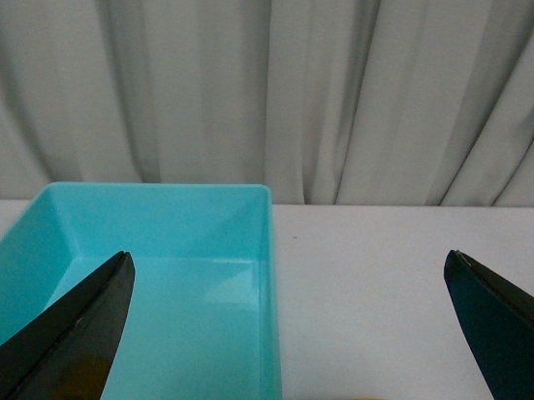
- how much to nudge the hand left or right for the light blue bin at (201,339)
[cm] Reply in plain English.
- Maybe 5.4 cm left.
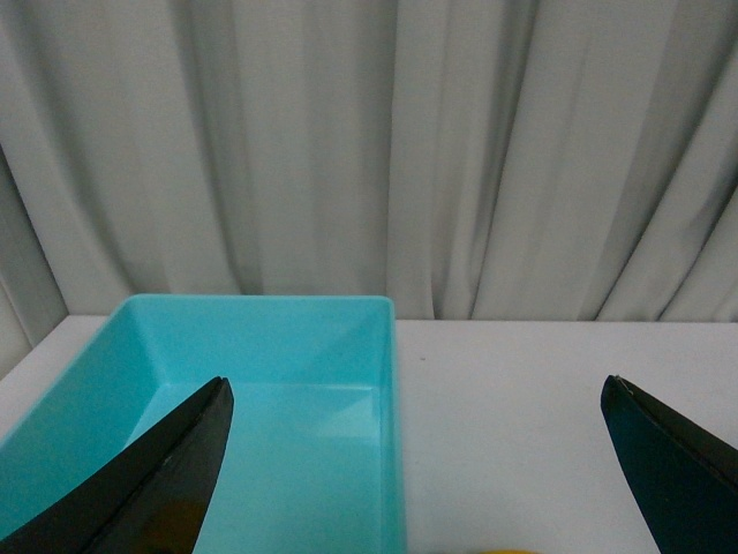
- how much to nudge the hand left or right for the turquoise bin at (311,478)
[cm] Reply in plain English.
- Maybe 5.4 cm left.
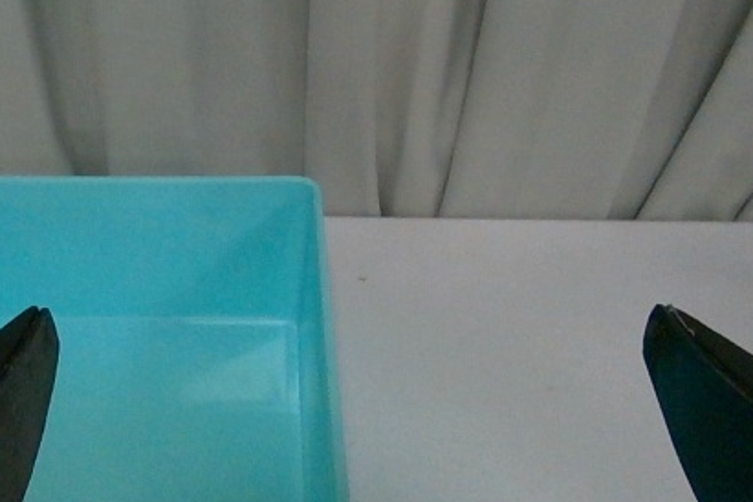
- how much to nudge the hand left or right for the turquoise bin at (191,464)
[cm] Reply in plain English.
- Maybe 5.0 cm left.
